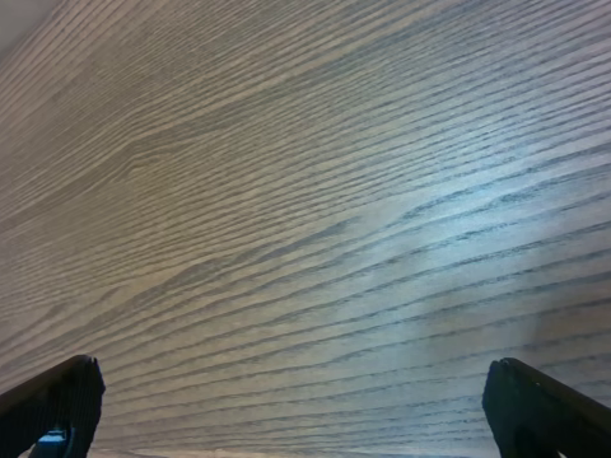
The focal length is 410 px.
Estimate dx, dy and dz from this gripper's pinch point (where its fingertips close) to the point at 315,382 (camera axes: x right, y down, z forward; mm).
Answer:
(8, 52, 138)

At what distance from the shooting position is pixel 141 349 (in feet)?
0.974

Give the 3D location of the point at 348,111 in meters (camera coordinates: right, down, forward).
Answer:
(0.023, -0.065, 0.227)

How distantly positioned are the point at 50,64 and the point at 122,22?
0.096 metres

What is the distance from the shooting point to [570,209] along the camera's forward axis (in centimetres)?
18.0

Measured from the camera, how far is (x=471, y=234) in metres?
0.198

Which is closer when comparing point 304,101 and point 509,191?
point 509,191

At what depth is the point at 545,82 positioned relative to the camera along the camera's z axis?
0.185 metres

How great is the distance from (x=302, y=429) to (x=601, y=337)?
0.512 ft

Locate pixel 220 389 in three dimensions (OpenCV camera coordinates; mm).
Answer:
(-54, 103, 263)

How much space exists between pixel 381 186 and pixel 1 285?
1.245 feet

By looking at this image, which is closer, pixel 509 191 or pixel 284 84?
pixel 509 191

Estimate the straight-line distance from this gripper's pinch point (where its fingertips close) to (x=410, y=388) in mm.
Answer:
136

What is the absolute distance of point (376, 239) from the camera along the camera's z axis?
21.9cm

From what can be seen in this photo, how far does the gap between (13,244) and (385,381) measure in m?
0.361

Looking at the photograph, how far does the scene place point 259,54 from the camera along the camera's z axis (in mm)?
254

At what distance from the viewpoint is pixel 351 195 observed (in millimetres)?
225

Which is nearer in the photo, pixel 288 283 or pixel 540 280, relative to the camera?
pixel 540 280

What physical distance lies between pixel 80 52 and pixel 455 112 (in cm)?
30.6

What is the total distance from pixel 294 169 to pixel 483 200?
4.05 inches

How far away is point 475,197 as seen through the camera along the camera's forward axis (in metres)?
0.197

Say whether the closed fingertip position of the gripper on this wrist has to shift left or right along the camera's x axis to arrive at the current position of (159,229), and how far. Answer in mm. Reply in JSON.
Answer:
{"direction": "left", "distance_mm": 101}

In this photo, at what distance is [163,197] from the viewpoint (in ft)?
0.950

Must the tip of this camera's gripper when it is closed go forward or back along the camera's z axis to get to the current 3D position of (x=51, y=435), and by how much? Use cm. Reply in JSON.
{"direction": "back", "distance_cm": 1.8}

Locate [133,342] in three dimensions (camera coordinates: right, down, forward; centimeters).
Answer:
(-12.8, 8.4, 30.1)

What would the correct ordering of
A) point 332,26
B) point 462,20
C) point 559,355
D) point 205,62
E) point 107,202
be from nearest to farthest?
point 559,355, point 462,20, point 332,26, point 205,62, point 107,202

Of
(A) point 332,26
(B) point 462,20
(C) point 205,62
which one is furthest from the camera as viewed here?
(C) point 205,62
